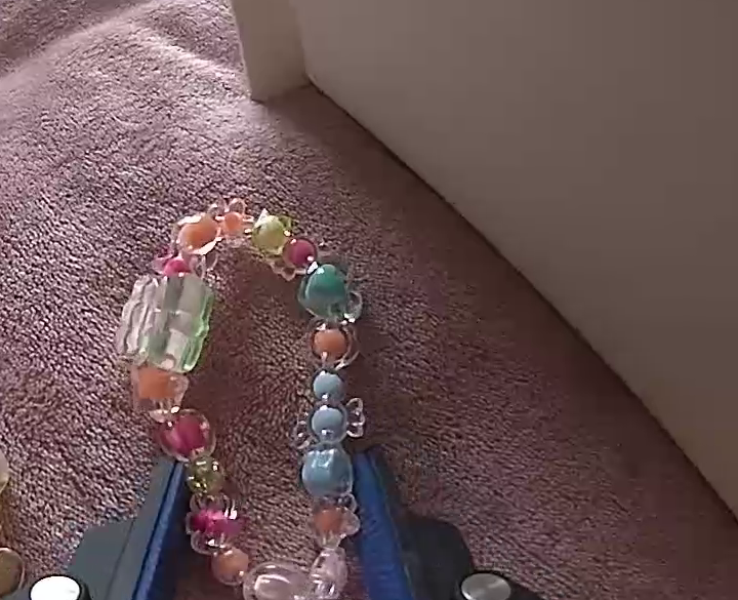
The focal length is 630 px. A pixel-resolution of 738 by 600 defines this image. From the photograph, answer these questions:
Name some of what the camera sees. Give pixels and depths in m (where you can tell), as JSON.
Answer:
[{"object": "white box", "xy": [632, 144], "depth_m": 0.089}, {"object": "beaded bracelet", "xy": [171, 328]}]

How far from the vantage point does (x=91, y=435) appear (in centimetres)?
11.9

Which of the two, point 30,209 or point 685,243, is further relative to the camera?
point 30,209

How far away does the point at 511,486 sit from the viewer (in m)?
0.12

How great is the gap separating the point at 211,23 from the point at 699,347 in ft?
0.60

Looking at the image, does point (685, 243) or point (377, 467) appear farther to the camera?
point (377, 467)

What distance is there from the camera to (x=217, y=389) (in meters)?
0.13

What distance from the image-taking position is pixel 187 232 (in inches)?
5.44

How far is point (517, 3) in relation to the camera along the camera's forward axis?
91 millimetres

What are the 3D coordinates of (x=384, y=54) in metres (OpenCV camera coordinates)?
(0.005, -0.057, 0.139)

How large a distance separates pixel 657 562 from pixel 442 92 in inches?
4.19

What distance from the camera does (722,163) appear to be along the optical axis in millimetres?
74

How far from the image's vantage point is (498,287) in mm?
145

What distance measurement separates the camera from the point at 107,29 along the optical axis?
0.20m

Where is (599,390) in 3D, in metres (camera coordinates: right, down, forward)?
(0.051, 0.019, 0.130)

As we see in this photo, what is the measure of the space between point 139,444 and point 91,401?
1.5 centimetres

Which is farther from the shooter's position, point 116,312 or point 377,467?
point 116,312

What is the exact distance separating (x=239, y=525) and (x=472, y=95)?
94 mm
